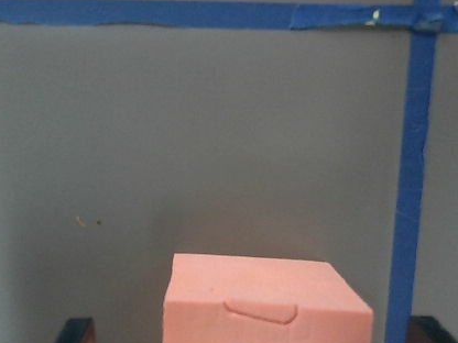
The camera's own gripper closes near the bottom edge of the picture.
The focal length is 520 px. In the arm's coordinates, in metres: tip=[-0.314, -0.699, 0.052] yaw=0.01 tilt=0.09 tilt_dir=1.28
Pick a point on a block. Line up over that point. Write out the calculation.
Block: pixel (266, 336)
Spot straight below the gripper: (248, 330)
Offset right in the picture ≈ 0.004 m
Offset up in the picture ≈ 0.004 m
Picture right, in the arm's axes = (cos(yaw), sin(yaw)) = (cos(0.01), sin(0.01)) = (1.000, 0.010)
Picture up, in the arm's axes = (-sin(yaw), cos(yaw)) = (-0.010, 1.000)
Move = offset right × picture right + offset up × picture up = 0.004 × (1.000, 0.010) + 0.004 × (-0.010, 1.000) = (0.004, 0.004) m
Target = tip + move = (-0.314, -0.699) + (0.004, 0.004) = (-0.310, -0.695) m
Distance to move = √(0.004² + 0.004²) = 0.006 m
Already lined up (within 0.02 m)? 0.006 < 0.02, so yes
